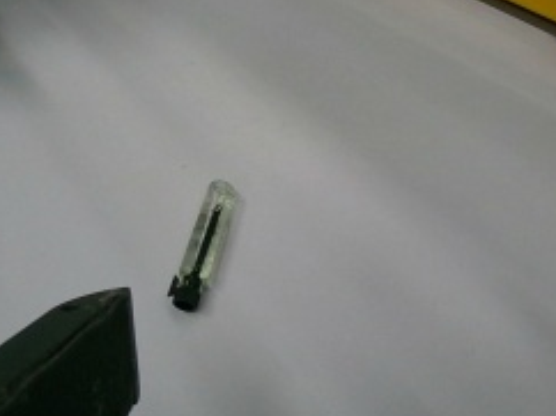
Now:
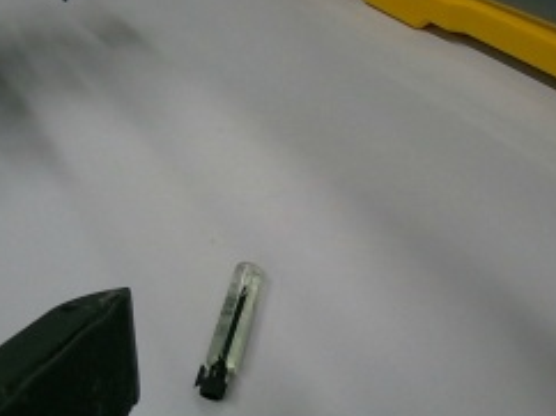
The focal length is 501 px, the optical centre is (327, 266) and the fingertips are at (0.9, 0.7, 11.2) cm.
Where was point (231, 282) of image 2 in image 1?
[204, 200]
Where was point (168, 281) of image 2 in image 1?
[141, 203]
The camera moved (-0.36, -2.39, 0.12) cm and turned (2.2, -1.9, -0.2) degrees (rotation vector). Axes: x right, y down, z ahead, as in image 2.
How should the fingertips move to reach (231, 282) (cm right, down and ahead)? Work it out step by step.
Match in image 1: (204, 200)
Lens distortion: small
Without the rotation = (204, 200) rotated by (-2.2, 1.9, 0.2) degrees = (222, 220)
Shift in y = 220 - 282 = -62 px
Pixels from centre = 220 - 266 = -46 px
Depth = (focal length * move down - pixels from centre * move ahead) / shift = (501 * (-2.39) - (-46) * 0.12) / (-62) = (-1197.39 - (-5.52)) / (-62) = -1191.87 / (-62) = 19.2 cm
Right of the camera = (x - centre x) * depth / focal length = (231 - 327) * 19.2 / 501 = -3.7 cm
Down from the camera = (y - centre y) * depth / focal length = (282 - 266) * 19.2 / 501 = 0.6 cm
From the fingertips = (right, down, depth) - fingertips = (-3.7, 0.6, 19.2) - (0.9, 0.7, 11.2) = (-4.6, -0.1, 8.0) cm
Between the fingers? no
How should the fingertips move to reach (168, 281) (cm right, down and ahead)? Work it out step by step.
Match in image 1: (141, 203)
Lens distortion: small
Without the rotation = (141, 203) rotated by (-2.2, 1.9, 0.2) degrees = (161, 222)
Shift in y = 222 - 281 = -59 px
Pixels from centre = 222 - 266 = -44 px
Depth = (focal length * move down - pixels from centre * move ahead) / shift = (501 * (-2.39) - (-44) * 0.12) / (-59) = (-1197.39 - (-5.28)) / (-59) = -1192.11 / (-59) = 20.2 cm
Right of the camera = (x - centre x) * depth / focal length = (168 - 327) * 20.2 / 501 = -6.4 cm
Down from the camera = (y - centre y) * depth / focal length = (281 - 266) * 20.2 / 501 = 0.6 cm
From the fingertips = (right, down, depth) - fingertips = (-6.4, 0.6, 20.2) - (0.9, 0.7, 11.2) = (-7.3, -0.1, 9.0) cm
Between the fingers? no
